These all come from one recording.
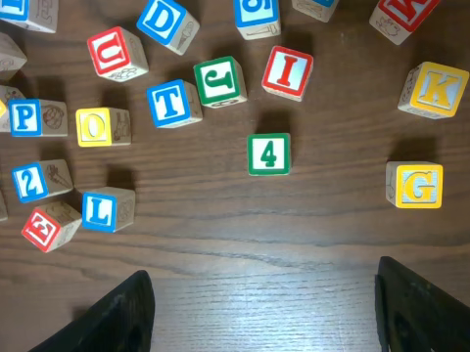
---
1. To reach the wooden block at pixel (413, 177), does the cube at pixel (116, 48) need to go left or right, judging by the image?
right
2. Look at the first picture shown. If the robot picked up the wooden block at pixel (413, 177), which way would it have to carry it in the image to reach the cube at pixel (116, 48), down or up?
up
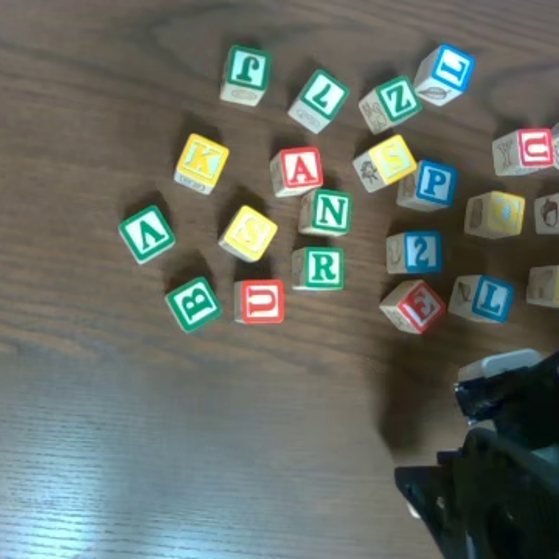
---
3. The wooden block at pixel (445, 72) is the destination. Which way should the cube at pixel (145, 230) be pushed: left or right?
right
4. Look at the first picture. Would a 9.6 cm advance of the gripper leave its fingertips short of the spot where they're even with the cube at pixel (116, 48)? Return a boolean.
true
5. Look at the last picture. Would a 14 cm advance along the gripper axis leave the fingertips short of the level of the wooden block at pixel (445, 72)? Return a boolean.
true
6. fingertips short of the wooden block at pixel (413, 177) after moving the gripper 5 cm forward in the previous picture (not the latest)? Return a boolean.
true
